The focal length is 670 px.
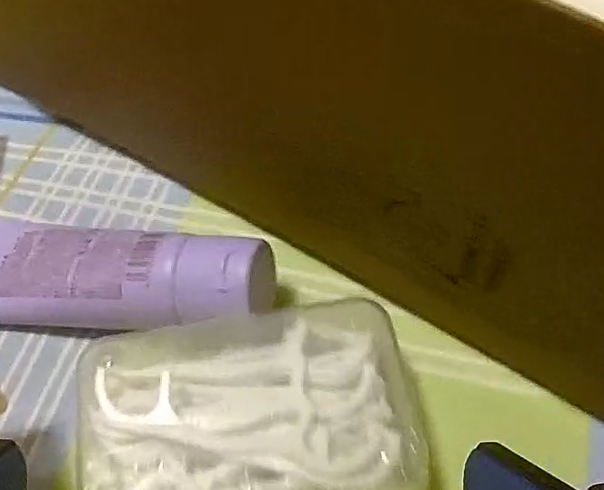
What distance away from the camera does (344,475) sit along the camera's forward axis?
0.157 metres

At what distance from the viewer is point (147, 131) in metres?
0.231

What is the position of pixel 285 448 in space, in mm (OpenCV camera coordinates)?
(-4, 49, 160)

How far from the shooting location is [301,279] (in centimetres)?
22.1

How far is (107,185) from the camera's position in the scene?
0.825 feet

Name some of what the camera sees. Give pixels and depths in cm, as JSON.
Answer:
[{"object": "brown box", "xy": [427, 165], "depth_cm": 15.8}]

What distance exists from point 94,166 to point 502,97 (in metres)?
0.176

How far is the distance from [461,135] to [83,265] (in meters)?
0.121

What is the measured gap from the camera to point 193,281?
19.0 cm

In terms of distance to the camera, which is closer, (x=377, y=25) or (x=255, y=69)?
(x=377, y=25)

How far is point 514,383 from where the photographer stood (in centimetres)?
19.5

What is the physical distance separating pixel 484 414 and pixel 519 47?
112 millimetres

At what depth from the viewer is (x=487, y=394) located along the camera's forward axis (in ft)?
0.636

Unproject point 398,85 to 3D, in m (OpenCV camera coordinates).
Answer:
(0.021, -0.035, 0.146)

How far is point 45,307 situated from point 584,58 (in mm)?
168

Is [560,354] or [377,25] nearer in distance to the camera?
[377,25]

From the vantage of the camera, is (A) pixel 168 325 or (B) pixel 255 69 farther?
(A) pixel 168 325

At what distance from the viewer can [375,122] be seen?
0.521 feet
